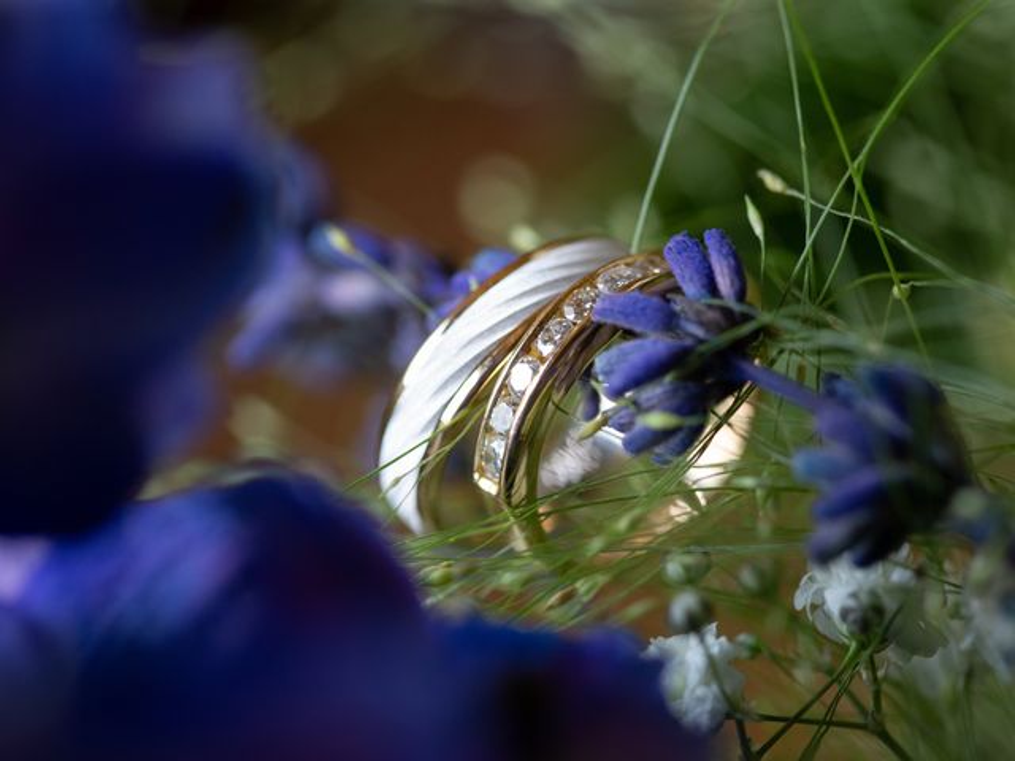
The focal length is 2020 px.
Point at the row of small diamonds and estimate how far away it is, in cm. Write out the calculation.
Pixel: (546, 352)
Endpoints: (478, 465), (639, 257)
Span in pixels = √((639 - 478)² + (465 - 257)²) = 263 px
Real span ≈ 1.4 cm
Distance from the camera = focal length · real span / span in pixels = 2020 · 1.4 / 263 = 10.8 cm
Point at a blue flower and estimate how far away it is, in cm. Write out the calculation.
Pixel: (674, 347)
Endpoints: (638, 452), (714, 230)
Span in pixels = √((714 - 638)² + (452 - 230)²) = 235 px
Real span ≈ 1.1 cm
Distance from the camera = focal length · real span / span in pixels = 2020 · 1.1 / 235 = 9.5 cm
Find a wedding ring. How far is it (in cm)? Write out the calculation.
Pixel: (468, 368)
Endpoints: (383, 489), (560, 241)
Span in pixels = √((560 - 383)² + (489 - 241)²) = 305 px
Real span ≈ 1.8 cm
Distance from the camera = focal length · real span / span in pixels = 2020 · 1.8 / 305 = 11.9 cm
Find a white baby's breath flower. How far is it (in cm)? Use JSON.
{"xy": [869, 603], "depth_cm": 9.5}
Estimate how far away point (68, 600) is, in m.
0.078
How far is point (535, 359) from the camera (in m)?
0.111
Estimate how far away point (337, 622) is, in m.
0.074
